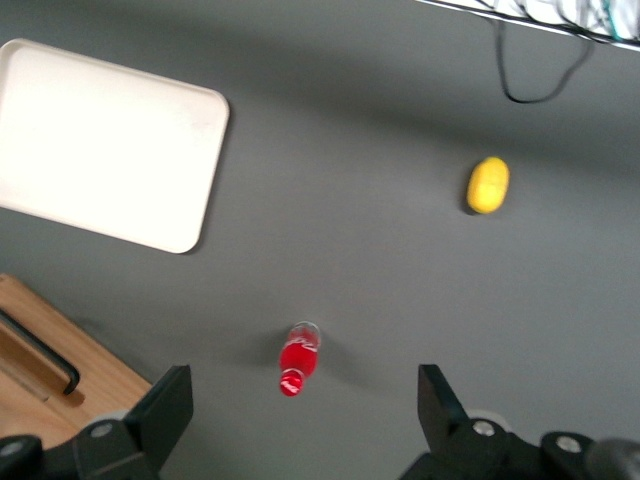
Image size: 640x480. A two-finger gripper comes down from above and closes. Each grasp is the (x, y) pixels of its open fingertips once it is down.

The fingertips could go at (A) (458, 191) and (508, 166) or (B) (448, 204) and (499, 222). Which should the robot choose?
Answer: A

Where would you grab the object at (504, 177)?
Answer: [[461, 181], [507, 190]]

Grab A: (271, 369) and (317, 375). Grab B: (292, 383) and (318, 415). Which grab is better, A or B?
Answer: A

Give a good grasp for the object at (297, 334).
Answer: [[275, 362], [315, 381]]

